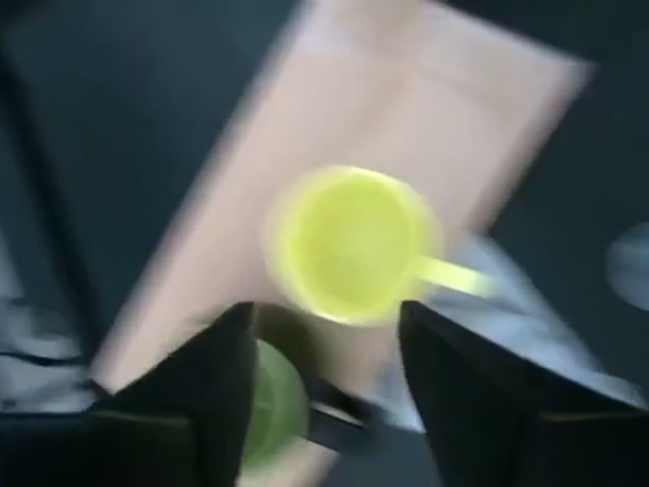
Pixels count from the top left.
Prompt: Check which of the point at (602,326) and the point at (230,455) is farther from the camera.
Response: The farther one is the point at (602,326).

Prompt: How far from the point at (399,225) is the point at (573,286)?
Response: Estimated: 19.2 centimeters.

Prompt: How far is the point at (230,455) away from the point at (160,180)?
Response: approx 39.2 centimeters

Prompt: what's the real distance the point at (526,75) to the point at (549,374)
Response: Around 31.1 centimeters, point to point.

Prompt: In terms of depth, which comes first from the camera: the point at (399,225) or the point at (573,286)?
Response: It looks like the point at (399,225) is nearer.

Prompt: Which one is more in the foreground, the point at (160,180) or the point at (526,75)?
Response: The point at (526,75) is nearer.

